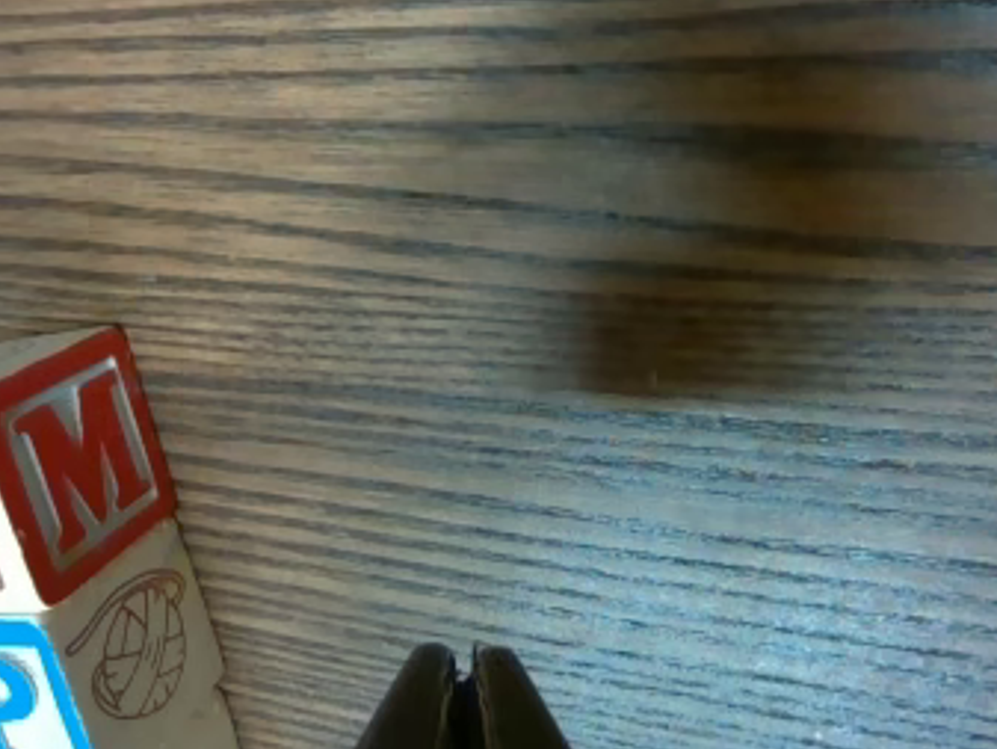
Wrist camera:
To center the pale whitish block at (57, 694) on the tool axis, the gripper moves 5 cm left and 2 cm down.
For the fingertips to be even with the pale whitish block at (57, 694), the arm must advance 2 cm.
